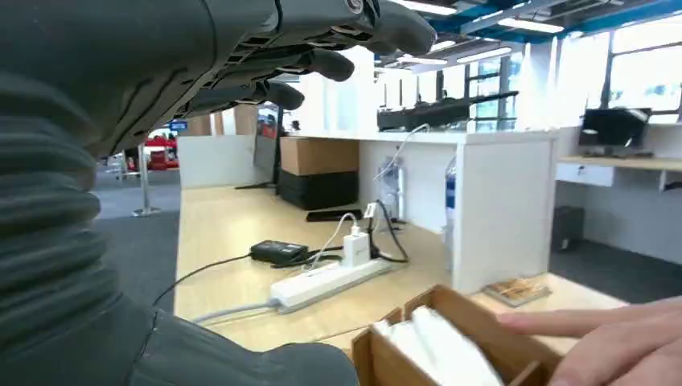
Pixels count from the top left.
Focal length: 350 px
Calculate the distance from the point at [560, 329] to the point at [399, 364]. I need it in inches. It's about 4.2 inches.
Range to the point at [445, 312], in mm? I'd say 269 millimeters.
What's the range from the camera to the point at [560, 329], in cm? The depth is 22.4 centimeters.
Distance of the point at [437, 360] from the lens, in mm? 225 millimeters.
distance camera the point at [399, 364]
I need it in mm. It's about 230 millimeters away.
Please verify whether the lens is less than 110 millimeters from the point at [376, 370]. No
